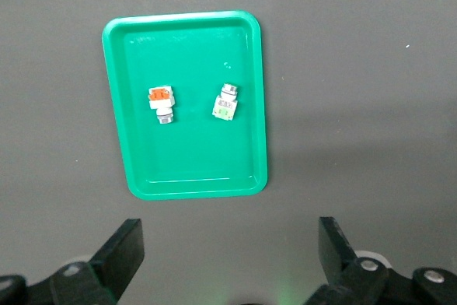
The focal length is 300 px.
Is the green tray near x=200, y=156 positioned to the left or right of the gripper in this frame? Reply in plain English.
Measured against the claw, the green tray lies left.

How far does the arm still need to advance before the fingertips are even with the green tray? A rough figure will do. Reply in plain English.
The remaining forward travel before the fingers are even with the green tray is 0.41 meters.

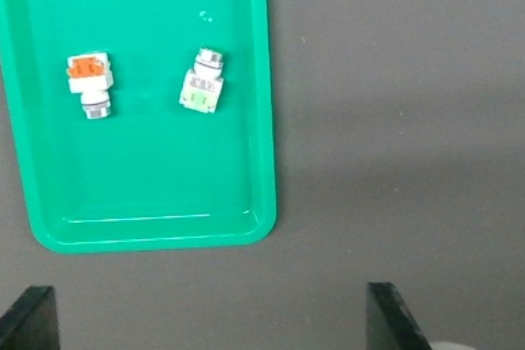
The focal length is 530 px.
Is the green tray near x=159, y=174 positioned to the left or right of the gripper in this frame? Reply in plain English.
Measured against the claw, the green tray lies left.

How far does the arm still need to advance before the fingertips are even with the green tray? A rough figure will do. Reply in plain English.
The remaining forward travel before the fingers are even with the green tray is 0.41 meters.

